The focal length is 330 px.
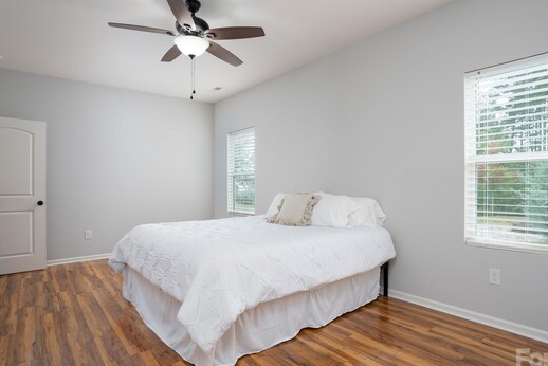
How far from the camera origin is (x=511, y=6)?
2427mm

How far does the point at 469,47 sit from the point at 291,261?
2288mm

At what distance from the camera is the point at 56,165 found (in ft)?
15.8

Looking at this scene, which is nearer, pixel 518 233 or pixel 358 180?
pixel 518 233

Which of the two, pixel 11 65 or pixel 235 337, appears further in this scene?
pixel 11 65

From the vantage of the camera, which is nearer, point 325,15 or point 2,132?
point 325,15

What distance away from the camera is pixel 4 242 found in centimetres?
428

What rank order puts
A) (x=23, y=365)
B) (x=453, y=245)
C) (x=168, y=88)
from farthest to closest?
(x=168, y=88) > (x=453, y=245) > (x=23, y=365)

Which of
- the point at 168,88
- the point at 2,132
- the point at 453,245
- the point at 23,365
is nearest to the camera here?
the point at 23,365

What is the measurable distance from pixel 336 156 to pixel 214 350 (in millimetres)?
2523

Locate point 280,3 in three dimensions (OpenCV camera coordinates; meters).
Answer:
(0.06, -1.54, 2.84)

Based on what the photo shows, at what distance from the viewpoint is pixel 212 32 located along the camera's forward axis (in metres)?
2.64

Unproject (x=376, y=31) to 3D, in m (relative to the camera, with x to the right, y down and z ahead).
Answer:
(1.05, -1.55, 3.34)

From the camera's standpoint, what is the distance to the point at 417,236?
3.03 metres

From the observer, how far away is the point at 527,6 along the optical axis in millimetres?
2348

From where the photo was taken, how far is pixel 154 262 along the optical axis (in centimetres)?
252

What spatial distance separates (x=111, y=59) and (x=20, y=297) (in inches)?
111

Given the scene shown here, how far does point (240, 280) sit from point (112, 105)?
4307 millimetres

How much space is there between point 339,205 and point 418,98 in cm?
127

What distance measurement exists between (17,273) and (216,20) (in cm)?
402

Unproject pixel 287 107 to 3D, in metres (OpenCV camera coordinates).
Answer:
(0.19, -1.05, 4.56)

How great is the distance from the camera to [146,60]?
414 cm

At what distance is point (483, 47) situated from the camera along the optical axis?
259 centimetres
